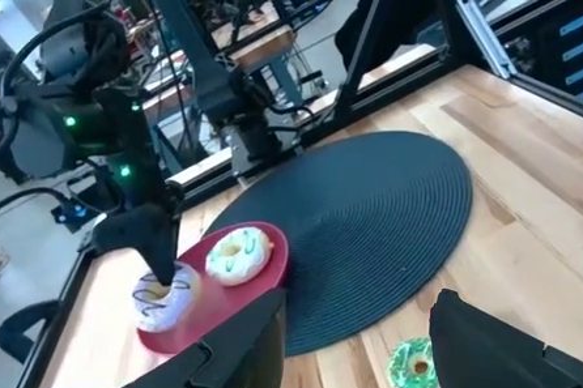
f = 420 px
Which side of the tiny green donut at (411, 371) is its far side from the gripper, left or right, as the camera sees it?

Right

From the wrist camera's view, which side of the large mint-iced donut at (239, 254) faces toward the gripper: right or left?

Right

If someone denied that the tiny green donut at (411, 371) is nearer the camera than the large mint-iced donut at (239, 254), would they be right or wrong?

Wrong

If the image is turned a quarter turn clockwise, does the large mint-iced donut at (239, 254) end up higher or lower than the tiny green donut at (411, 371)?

Higher

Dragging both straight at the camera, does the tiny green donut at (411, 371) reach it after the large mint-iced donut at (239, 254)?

No

